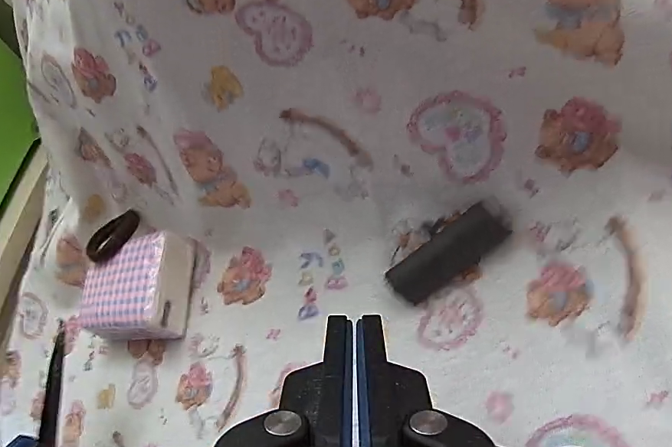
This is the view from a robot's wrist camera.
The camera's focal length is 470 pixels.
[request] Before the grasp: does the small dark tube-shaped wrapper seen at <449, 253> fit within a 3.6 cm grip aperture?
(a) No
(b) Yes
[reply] (b) Yes
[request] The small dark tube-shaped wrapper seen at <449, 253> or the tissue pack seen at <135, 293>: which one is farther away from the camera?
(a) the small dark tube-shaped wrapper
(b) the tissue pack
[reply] (b) the tissue pack
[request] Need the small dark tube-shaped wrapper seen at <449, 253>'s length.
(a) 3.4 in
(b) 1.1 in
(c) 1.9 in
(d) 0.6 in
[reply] (c) 1.9 in
